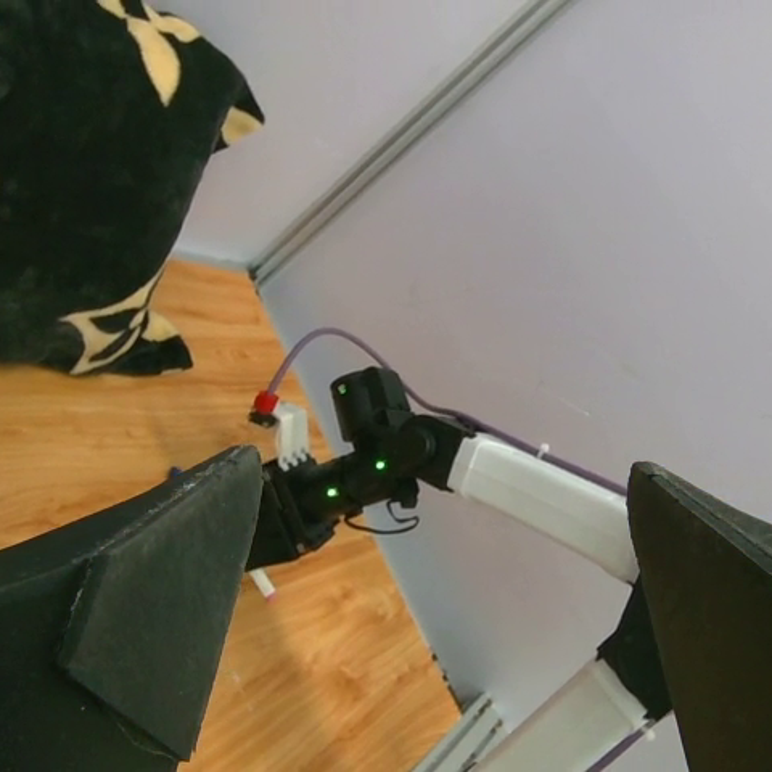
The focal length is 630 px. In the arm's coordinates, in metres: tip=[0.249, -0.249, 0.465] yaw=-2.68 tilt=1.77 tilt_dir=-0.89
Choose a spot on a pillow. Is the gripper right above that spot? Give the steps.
Pillow: pixel (32, 161)
Where the gripper would land: left of the image
Error right in the image ≈ -0.190 m (as if seen from straight overhead; perspective puts the point's pixel right of the landing spot)
Error up in the image ≈ 0.322 m
Image right, in the arm's axes = (cos(yaw), sin(yaw)) = (cos(-2.68), sin(-2.68)) = (-0.895, -0.445)
Image up, in the arm's axes = (-sin(yaw), cos(yaw)) = (0.445, -0.895)
Move = error right * image right + error up * image up = -0.190 * (-0.895, -0.445) + 0.322 * (0.445, -0.895) = (0.313, -0.204) m
Target = tip + move = (0.249, -0.249) + (0.313, -0.204) = (0.562, -0.453) m
Distance to move = sqrt(0.313^2 + (-0.204)^2) = 0.374 m
Lined up (within 0.02 m)? 0.374 >= 0.02, so no
